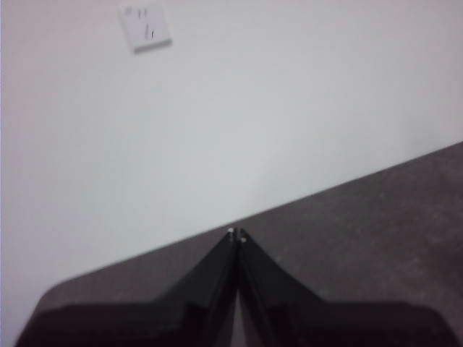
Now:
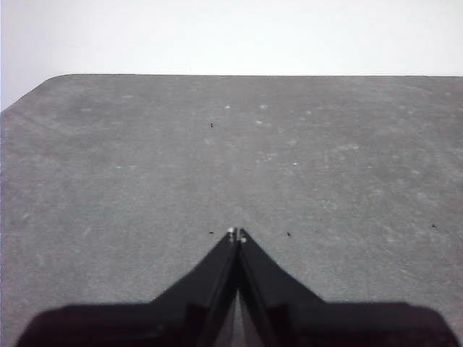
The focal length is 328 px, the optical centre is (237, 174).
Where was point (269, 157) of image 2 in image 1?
hidden
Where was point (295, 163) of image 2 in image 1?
hidden
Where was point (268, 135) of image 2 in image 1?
hidden
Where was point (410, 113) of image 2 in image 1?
[357, 233]
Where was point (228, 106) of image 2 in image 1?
hidden
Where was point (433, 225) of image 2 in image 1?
out of view
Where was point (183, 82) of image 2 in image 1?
[162, 259]
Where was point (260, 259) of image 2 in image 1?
on the gripper
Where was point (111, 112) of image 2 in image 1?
hidden
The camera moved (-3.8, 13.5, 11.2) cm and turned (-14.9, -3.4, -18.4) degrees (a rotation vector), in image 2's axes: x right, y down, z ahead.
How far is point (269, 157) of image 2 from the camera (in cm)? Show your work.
In image 1: hidden, so can't triangulate
Depth ≈ 43.3 cm
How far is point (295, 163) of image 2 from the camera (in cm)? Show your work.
In image 1: hidden, so can't triangulate
Depth ≈ 42.4 cm
